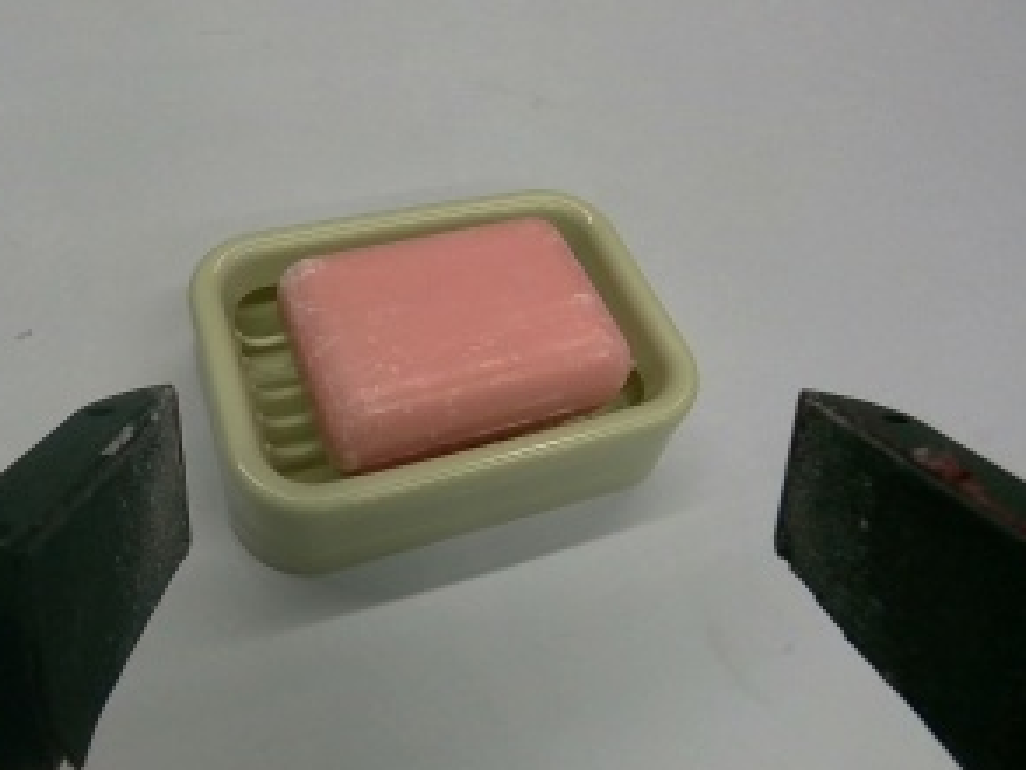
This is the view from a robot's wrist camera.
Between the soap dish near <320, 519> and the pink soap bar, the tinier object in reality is the pink soap bar.
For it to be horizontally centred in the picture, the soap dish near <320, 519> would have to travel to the right.
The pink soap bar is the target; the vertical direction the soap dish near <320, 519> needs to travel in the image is up.
